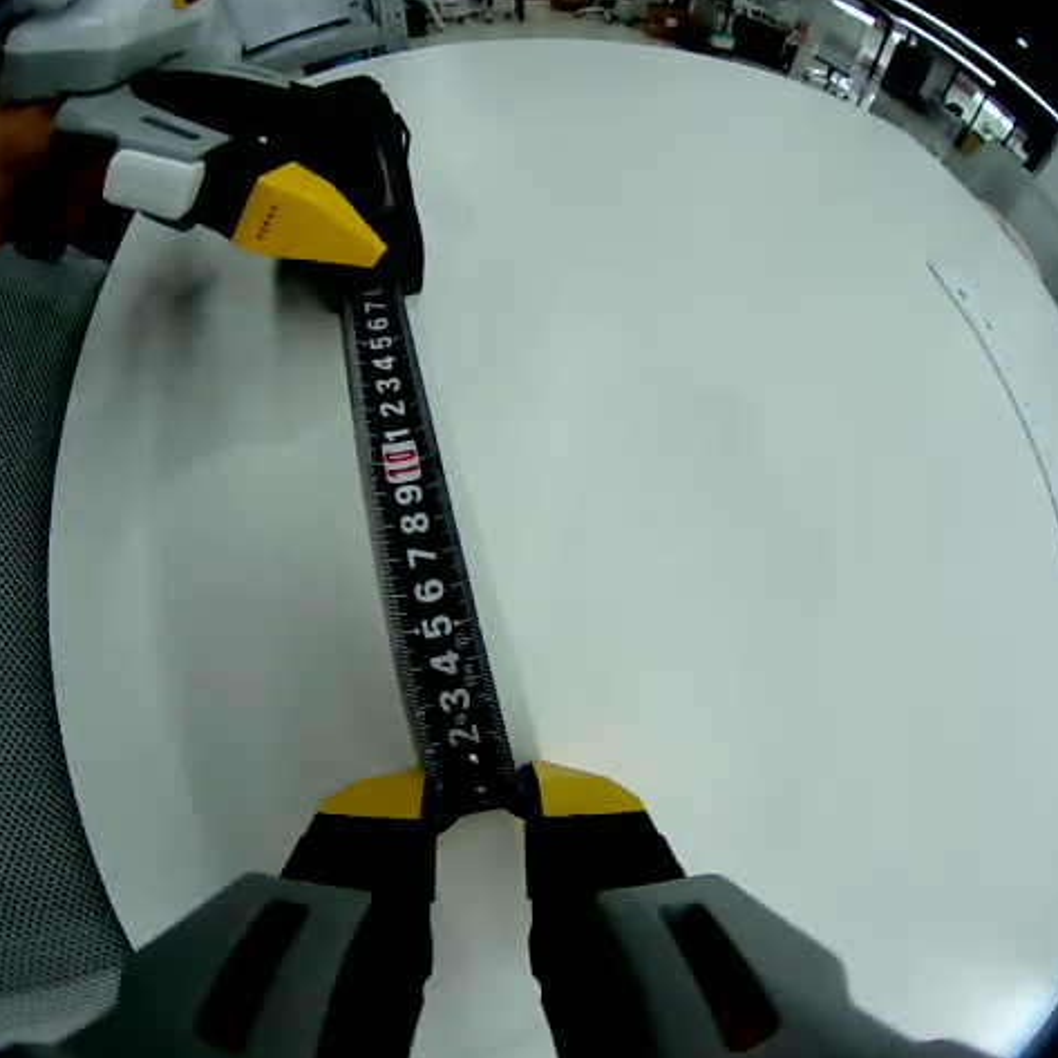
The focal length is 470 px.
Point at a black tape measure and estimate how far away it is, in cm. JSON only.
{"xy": [437, 638], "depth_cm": 12.0}
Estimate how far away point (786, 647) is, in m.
0.13
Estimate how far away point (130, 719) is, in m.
0.13
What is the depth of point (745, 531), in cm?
14.1
